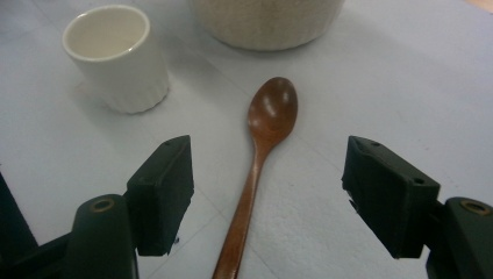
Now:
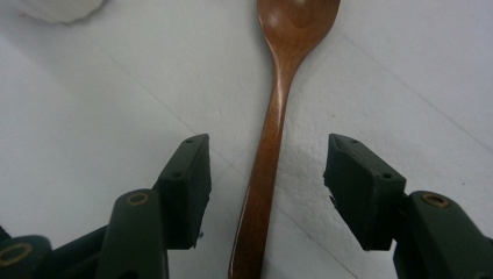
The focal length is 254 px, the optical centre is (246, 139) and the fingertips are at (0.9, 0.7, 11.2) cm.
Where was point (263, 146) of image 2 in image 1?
[243, 198]
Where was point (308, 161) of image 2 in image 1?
[274, 214]
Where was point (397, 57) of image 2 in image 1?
[333, 153]
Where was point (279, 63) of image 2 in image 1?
[257, 148]
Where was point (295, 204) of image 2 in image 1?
[263, 245]
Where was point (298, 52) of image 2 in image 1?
[270, 143]
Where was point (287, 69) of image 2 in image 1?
[262, 152]
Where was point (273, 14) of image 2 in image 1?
[256, 119]
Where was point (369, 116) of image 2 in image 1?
[315, 188]
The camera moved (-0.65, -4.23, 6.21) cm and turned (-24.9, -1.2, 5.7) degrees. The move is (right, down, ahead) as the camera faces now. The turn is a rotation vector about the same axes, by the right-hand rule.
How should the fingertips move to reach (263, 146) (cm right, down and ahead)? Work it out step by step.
Same point in image 1: (243, 198)
Lens distortion: small
With the camera's turn undone = (243, 198) rotated by (24.9, 1.2, -5.7) degrees = (249, 86)
Disparity in y = 86 - 146 = -60 px
Pixels from centre = 86 - 139 = -53 px
Depth = (focal length * move down - pixels from centre * move ahead) / disparity = (254 * (-4.23) - (-53) * 6.21) / (-60) = (-1074.42 - (-329.13)) / (-60) = -745.29 / (-60) = 12.4 cm
Right of the camera = (x - centre x) * depth / focal length = (263 - 246) * 12.4 / 254 = 0.8 cm
Down from the camera = (y - centre y) * depth / focal length = (146 - 139) * 12.4 / 254 = 0.3 cm
Offset = (right, down, depth) - fingertips = (0.8, 0.3, 12.4) - (0.9, 0.7, 11.2) = (-0.1, -0.4, 1.2) cm
Between the fingers? maybe
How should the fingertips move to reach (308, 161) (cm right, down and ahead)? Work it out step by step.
Same point in image 1: (274, 214)
Lens distortion: small
With the camera's turn undone = (274, 214) rotated by (24.9, 1.2, -5.7) degrees = (280, 98)
Disparity in y = 98 - 161 = -63 px
Pixels from centre = 98 - 139 = -41 px
Depth = (focal length * move down - pixels from centre * move ahead) / disparity = (254 * (-4.23) - (-41) * 6.21) / (-63) = (-1074.42 - (-254.61)) / (-63) = -819.81 / (-63) = 13.0 cm
Right of the camera = (x - centre x) * depth / focal length = (308 - 246) * 13.0 / 254 = 3.2 cm
Down from the camera = (y - centre y) * depth / focal length = (161 - 139) * 13.0 / 254 = 1.1 cm
Offset = (right, down, depth) - fingertips = (3.2, 1.1, 13.0) - (0.9, 0.7, 11.2) = (2.3, 0.4, 1.8) cm
Between the fingers? maybe
